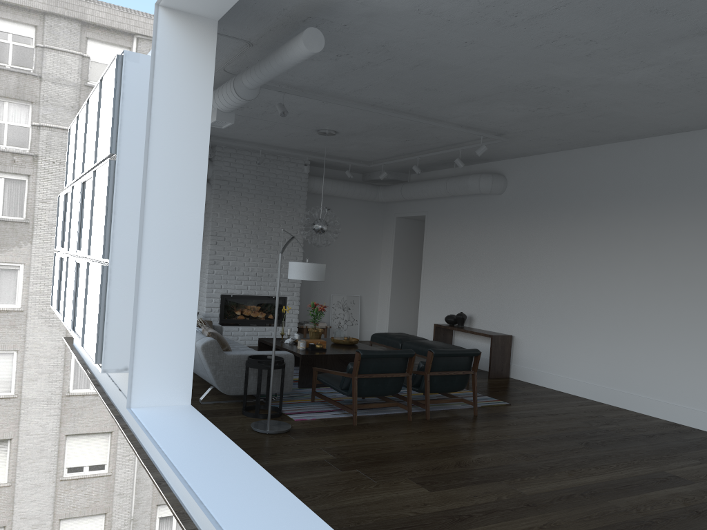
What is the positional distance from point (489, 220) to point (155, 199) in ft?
22.4

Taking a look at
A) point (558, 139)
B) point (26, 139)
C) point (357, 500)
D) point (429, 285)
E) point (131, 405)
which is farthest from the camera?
point (26, 139)

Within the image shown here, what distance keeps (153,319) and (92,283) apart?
1084cm

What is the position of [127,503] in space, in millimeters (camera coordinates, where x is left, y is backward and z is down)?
(5714, -15473, 6028)

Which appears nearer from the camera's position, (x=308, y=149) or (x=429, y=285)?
(x=308, y=149)

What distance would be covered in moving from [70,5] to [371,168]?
29.1ft

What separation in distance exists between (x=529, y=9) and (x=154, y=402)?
11.1ft

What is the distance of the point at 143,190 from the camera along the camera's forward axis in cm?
344

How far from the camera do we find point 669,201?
6.95 metres

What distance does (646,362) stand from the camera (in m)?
7.07

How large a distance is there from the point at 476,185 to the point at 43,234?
410 inches

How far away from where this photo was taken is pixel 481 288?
9.55 m

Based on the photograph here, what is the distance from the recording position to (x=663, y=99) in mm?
5707

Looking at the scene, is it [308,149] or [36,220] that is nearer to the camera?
[308,149]

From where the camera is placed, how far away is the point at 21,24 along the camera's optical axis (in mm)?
13900

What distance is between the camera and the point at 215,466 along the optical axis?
2603 mm

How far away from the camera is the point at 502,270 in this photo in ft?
30.1

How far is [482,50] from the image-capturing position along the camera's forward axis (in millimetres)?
4764

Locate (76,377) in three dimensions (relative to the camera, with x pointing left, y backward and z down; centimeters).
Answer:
(669, -1477, 272)

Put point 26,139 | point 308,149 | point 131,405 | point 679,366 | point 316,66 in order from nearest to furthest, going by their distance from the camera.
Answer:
point 131,405, point 316,66, point 679,366, point 308,149, point 26,139

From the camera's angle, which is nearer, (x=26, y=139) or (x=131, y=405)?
(x=131, y=405)

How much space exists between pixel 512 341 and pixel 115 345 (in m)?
6.02

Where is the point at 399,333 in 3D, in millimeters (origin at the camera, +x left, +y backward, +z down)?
(-701, -9353, 1049)
